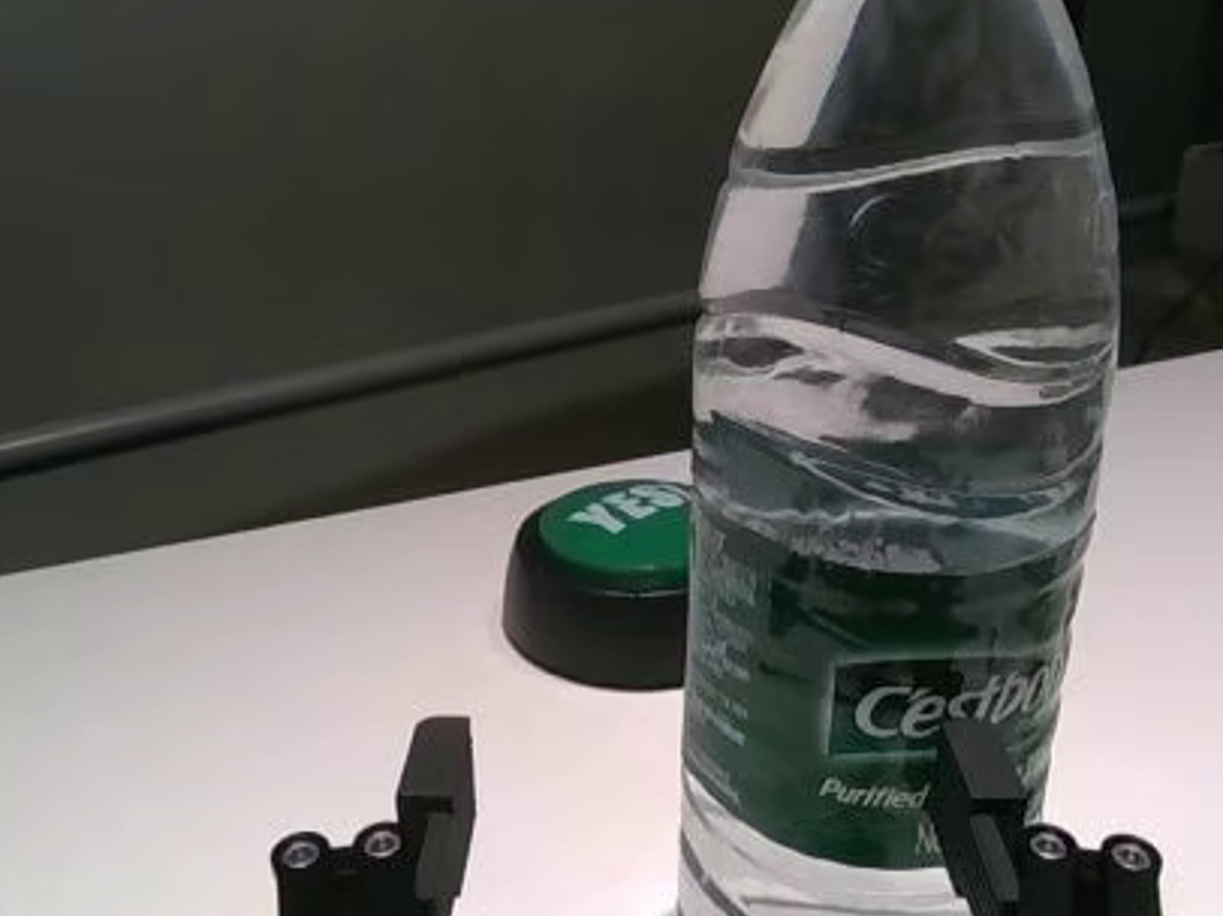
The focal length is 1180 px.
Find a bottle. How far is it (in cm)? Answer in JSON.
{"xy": [905, 341], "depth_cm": 16.7}
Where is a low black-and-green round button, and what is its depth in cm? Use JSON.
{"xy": [597, 570], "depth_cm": 34.8}
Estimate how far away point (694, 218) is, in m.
1.078
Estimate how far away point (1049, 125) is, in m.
0.164
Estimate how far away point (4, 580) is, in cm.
41.0
